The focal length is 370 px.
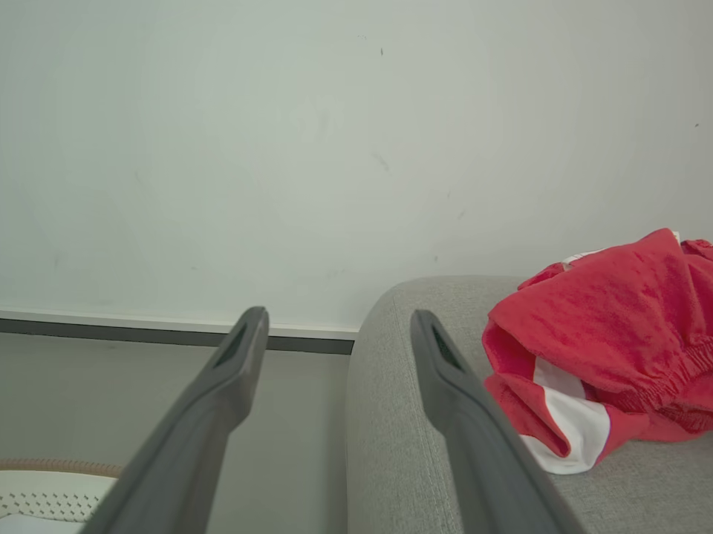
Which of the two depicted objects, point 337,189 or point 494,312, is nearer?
point 494,312

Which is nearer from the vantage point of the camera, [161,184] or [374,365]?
[374,365]

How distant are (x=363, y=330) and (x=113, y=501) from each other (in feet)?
1.445

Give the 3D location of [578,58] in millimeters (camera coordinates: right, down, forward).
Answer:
(343, -323, 582)

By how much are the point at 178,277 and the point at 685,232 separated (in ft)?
3.339

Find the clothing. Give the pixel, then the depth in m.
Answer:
(656, 334), 0.221 m

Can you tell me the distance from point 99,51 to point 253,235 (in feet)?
1.209

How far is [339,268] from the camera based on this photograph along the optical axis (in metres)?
0.731

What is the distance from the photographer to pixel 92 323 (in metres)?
0.760

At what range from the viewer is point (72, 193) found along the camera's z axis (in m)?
0.649

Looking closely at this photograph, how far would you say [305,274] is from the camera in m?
0.735

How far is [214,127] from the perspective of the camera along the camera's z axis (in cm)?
61.2

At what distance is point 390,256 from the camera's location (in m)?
0.724

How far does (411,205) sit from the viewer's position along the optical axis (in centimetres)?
67.9

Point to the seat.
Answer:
(404, 415)

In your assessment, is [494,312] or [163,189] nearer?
[494,312]

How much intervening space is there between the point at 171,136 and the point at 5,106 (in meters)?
0.283

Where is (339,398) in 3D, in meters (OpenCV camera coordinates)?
(-0.036, 0.264, 0.704)

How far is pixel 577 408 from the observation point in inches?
8.68
